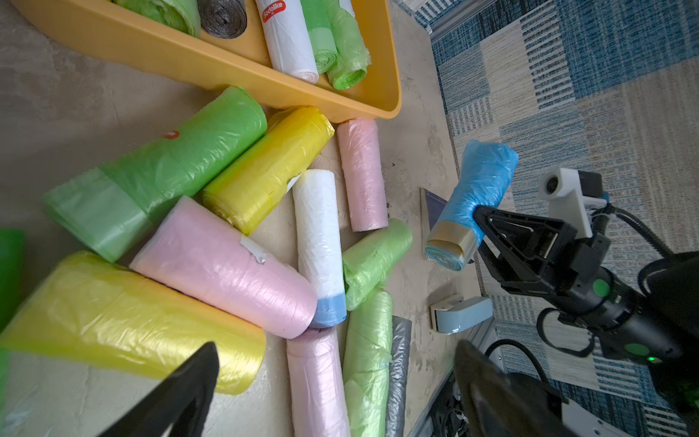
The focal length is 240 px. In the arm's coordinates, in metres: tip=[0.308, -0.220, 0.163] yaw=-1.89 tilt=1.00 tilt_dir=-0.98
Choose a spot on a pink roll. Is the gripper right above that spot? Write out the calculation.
Pink roll: pixel (197, 255)
Spot straight below the gripper: (230, 320)
Error right in the image ≈ -0.030 m
Error up in the image ≈ 0.040 m
Image right, in the arm's axes = (cos(yaw), sin(yaw)) = (cos(-1.89), sin(-1.89)) = (-0.314, -0.949)
Image up, in the arm's axes = (-sin(yaw), cos(yaw)) = (0.949, -0.314)
Move = error right · image right + error up · image up = -0.030 · (-0.314, -0.949) + 0.040 · (0.949, -0.314) = (0.047, 0.016) m
New position = tip + move = (0.308, -0.220) + (0.047, 0.016) = (0.355, -0.204) m
Length of the move = √(0.047² + 0.016²) = 0.050 m
Lined up (within 0.02 m)? 0.050 ≥ 0.02, so no
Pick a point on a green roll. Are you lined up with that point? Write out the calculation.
Green roll: pixel (115, 202)
Spot straight below the gripper: (230, 320)
Error right in the image ≈ -0.072 m
Error up in the image ≈ 0.065 m
Image right, in the arm's axes = (cos(yaw), sin(yaw)) = (cos(-1.89), sin(-1.89)) = (-0.314, -0.949)
Image up, in the arm's axes = (-sin(yaw), cos(yaw)) = (0.949, -0.314)
Move = error right · image right + error up · image up = -0.072 · (-0.314, -0.949) + 0.065 · (0.949, -0.314) = (0.084, 0.048) m
New position = tip + move = (0.308, -0.220) + (0.084, 0.048) = (0.392, -0.172) m
Length of the move = √(0.084² + 0.048²) = 0.097 m
Lined up (within 0.02 m)? 0.097 ≥ 0.02, so no
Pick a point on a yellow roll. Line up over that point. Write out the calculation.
Yellow roll: pixel (98, 316)
Spot straight below the gripper: (230, 320)
Error right in the image ≈ -0.070 m
Error up in the image ≈ 0.010 m
Image right, in the arm's axes = (cos(yaw), sin(yaw)) = (cos(-1.89), sin(-1.89)) = (-0.314, -0.949)
Image up, in the arm's axes = (-sin(yaw), cos(yaw)) = (0.949, -0.314)
Move = error right · image right + error up · image up = -0.070 · (-0.314, -0.949) + 0.010 · (0.949, -0.314) = (0.031, 0.063) m
New position = tip + move = (0.308, -0.220) + (0.031, 0.063) = (0.339, -0.157) m
Length of the move = √(0.031² + 0.063²) = 0.070 m
Lined up to begin with (within 0.02 m)? 0.070 ≥ 0.02, so no
